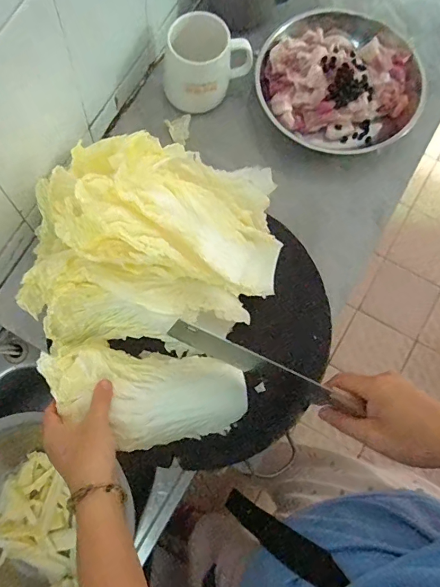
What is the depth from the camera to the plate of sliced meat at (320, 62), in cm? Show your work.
Edges: (255, 81), (426, 81)
Physical span across the view ≈ 23.8 cm
Span in the image = 426 - 255 = 171 px
Focal length ≈ 420 px
Distance from the camera = focal length · physical span / span in the image = 420 · 23.8 / 171 = 58.5 cm
